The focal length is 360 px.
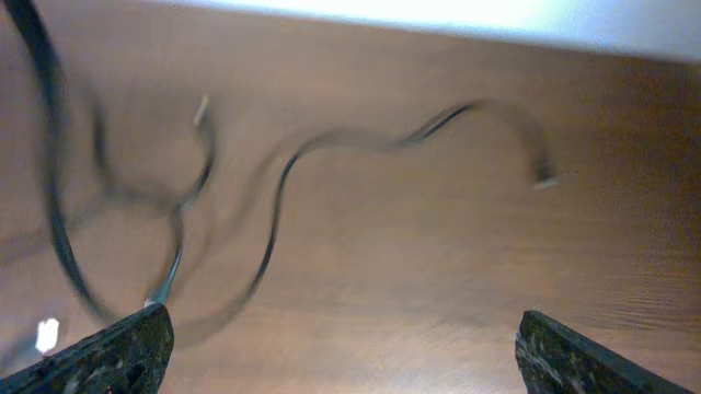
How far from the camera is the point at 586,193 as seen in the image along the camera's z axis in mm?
465

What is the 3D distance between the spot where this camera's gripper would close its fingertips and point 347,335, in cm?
29.2

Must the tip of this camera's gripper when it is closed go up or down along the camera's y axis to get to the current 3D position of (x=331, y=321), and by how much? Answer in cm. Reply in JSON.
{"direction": "down", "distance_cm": 9.5}

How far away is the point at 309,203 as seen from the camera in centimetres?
40.7

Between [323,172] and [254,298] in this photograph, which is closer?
[254,298]

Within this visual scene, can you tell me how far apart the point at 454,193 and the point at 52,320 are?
44.0 cm

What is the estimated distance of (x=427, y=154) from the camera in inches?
17.70

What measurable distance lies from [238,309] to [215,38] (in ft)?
1.12

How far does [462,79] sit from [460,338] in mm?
340

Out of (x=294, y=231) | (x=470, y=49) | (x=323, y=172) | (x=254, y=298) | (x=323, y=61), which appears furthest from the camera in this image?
(x=470, y=49)

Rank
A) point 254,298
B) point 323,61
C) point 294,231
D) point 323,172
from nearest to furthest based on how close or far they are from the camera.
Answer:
point 254,298 < point 294,231 < point 323,172 < point 323,61

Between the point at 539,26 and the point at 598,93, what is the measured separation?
134mm

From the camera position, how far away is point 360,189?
0.42 metres

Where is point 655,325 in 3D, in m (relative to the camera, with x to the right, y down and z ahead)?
(0.365, 0.154, 0.417)

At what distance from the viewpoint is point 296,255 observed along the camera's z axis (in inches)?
15.15

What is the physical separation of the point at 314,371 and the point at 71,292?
0.819 ft

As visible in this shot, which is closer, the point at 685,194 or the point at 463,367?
the point at 463,367

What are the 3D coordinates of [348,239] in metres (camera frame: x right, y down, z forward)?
(0.002, 0.049, 0.399)

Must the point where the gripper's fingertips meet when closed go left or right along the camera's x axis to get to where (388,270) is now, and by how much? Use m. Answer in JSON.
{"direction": "right", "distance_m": 0.045}

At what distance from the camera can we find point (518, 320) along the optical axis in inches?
15.59

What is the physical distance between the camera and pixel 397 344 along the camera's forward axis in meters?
0.37

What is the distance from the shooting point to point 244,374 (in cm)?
34.1

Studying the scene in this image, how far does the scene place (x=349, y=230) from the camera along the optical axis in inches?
15.85

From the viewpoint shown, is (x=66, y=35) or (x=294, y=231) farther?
(x=66, y=35)

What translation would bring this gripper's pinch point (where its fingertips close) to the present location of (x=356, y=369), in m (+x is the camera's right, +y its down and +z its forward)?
(0.009, 0.140, 0.261)

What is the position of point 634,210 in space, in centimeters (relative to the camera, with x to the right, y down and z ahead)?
(38.1, 2.0, 46.7)

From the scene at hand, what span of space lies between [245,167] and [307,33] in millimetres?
214
